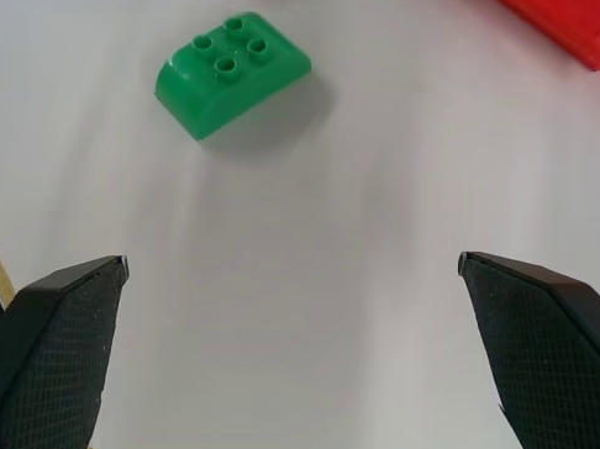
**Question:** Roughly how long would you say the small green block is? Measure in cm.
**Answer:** 5.7

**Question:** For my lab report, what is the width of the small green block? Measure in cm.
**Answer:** 3.5

